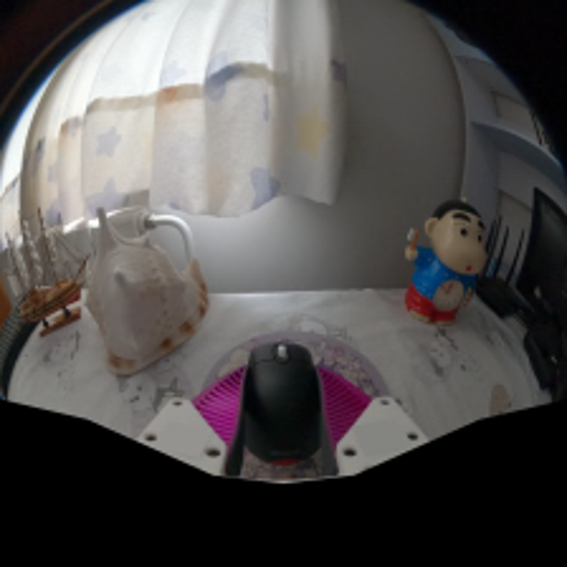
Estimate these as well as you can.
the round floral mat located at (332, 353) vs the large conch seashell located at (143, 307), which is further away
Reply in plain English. That would be the round floral mat.
